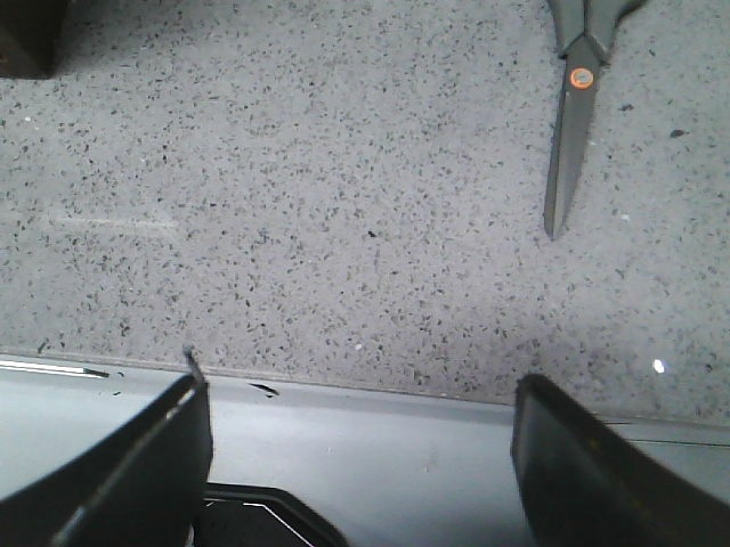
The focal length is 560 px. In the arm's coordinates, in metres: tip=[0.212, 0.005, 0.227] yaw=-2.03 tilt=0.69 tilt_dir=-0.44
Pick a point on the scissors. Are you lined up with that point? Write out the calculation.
Scissors: at (586, 23)
Spot straight below the gripper: (378, 431)
Error right in the image ~ 0.110 m
Error up in the image ~ 0.190 m
Image right, in the arm's axes = (cos(yaw), sin(yaw)) = (cos(-2.03), sin(-2.03)) = (-0.443, -0.896)
Image up, in the arm's axes = (-sin(yaw), cos(yaw)) = (0.896, -0.443)
Move = error right * image right + error up * image up = 0.110 * (-0.443, -0.896) + 0.190 * (0.896, -0.443) = (0.122, -0.183) m
New position = tip + move = (0.212, 0.005) + (0.122, -0.183) = (0.334, -0.178) m
Distance to move = sqrt(0.122**2 + (-0.183)**2) = 0.220 m
Lined up (within 0.02 m)? 0.220 >= 0.02, so no
